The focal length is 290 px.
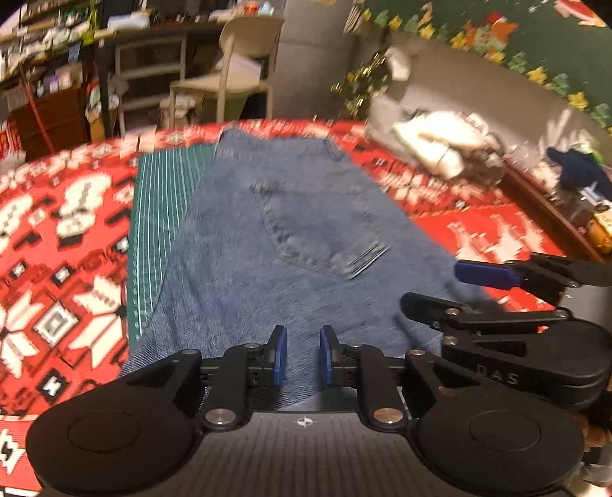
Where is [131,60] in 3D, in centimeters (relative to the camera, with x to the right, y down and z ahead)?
(-104.8, -124.6, 112.8)

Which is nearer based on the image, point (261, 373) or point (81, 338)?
point (261, 373)

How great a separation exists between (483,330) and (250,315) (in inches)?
5.61

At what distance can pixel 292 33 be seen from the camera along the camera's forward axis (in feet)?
3.86

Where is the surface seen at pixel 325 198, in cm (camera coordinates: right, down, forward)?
(2.0, -6.9, 28.1)

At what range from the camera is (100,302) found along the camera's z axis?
17.8 cm

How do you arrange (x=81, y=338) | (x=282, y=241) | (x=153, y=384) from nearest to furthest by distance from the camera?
(x=153, y=384) < (x=81, y=338) < (x=282, y=241)

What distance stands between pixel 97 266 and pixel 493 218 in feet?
1.68

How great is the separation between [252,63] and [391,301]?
1651 mm

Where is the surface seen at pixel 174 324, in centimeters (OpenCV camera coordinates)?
(-8.3, 3.7, 16.4)

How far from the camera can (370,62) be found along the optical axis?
1280 mm

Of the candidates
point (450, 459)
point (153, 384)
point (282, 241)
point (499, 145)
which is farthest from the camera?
point (499, 145)

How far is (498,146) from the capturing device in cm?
39.3

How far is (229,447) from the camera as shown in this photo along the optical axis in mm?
49

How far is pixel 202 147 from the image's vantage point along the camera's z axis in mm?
371

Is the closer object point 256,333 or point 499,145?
point 256,333

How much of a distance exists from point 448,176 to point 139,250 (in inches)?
17.39

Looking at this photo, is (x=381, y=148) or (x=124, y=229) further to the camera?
(x=381, y=148)

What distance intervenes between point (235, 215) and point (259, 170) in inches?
2.82

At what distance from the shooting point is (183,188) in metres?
0.29

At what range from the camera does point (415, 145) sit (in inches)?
16.54

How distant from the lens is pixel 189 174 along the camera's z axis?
0.31 m

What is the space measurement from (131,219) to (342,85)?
1.61m
